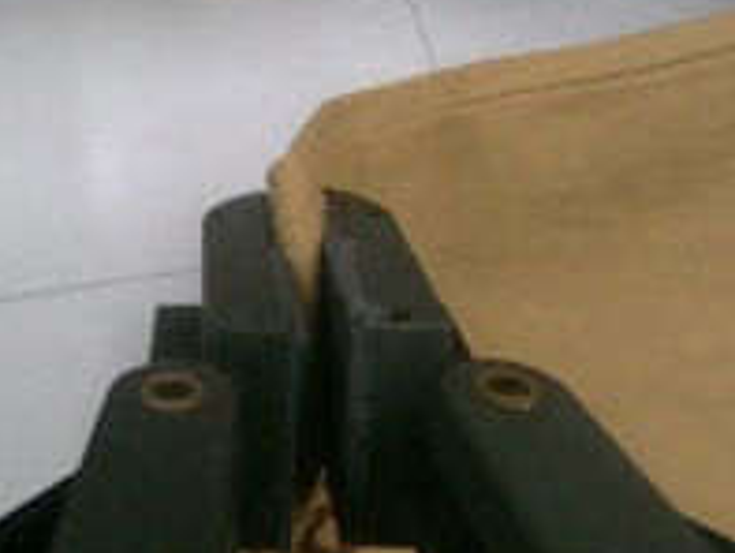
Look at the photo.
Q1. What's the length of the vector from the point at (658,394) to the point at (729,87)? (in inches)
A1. Roughly 2.8 in in a straight line.

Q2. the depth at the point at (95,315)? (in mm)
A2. Its depth is about 141 mm.

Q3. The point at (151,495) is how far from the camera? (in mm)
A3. The depth is 58 mm.

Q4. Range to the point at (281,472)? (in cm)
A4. The depth is 8.0 cm.

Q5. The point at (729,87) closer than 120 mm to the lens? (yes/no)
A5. No.

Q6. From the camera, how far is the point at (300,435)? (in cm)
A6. Around 8.2 cm.

